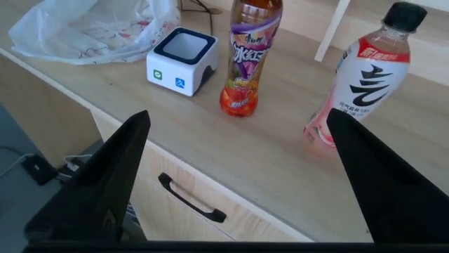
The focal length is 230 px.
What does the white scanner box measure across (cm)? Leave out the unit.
11.7

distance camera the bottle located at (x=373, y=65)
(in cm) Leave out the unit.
21.7

